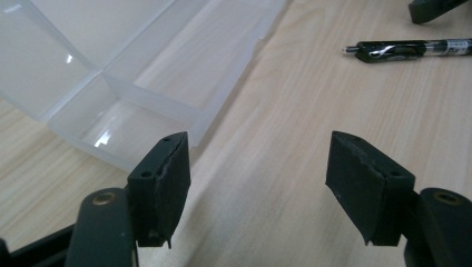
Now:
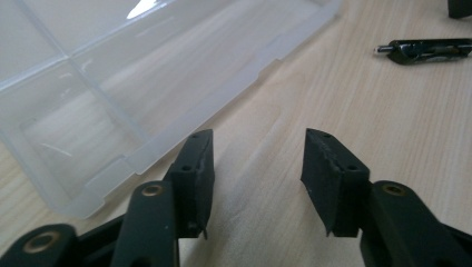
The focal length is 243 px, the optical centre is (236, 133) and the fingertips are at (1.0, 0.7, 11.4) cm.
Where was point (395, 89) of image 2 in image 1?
[359, 83]
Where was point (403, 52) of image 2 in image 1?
[367, 52]
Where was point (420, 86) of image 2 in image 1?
[381, 80]
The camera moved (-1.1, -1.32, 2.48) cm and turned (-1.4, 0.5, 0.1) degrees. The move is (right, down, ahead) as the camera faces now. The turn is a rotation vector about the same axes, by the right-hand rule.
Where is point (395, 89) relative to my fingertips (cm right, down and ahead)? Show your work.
Match in image 1: (359, 83)
Lens distortion: small
Corrected for the turn = (359, 83) rotated by (1.4, -0.5, -0.1) degrees = (357, 77)
Parallax in x = 357 - 395 = -38 px
Pixels from centre = 357 - 236 = 121 px
Depth = (focal length * move right - pixels from centre * move ahead) / parallax = (243 * (-1.1) - 121 * 2.48) / (-38) = (-267.3 - 300.08) / (-38) = -567.38 / (-38) = 14.9 cm
Right of the camera ≈ 9.9 cm
Down from the camera ≈ -2.7 cm
From the fingertips = (right, down, depth) - fingertips = (9.9, -2.7, 14.9) - (1.0, 0.7, 11.4) = (8.9, -3.4, 3.5) cm
If I closed now, would that point be between the fingertips? no
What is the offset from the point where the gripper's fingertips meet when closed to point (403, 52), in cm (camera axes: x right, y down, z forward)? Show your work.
Match in image 1: (367, 52)
Lens distortion: small
Corrected for the turn = (367, 52) rotated by (1.4, -0.5, -0.1) degrees = (365, 46)
Parallax in x = 365 - 403 = -38 px
Pixels from centre = 365 - 236 = 129 px
Depth = (focal length * move right - pixels from centre * move ahead) / parallax = (243 * (-1.1) - 129 * 2.48) / (-38) = (-267.3 - 319.92) / (-38) = -587.22 / (-38) = 15.5 cm
Right of the camera ≈ 10.9 cm
Down from the camera ≈ -5.2 cm
From the fingertips = (right, down, depth) - fingertips = (10.9, -5.2, 15.5) - (1.0, 0.7, 11.4) = (9.9, -5.9, 4.1) cm
If I closed now, would that point be between the fingertips? no
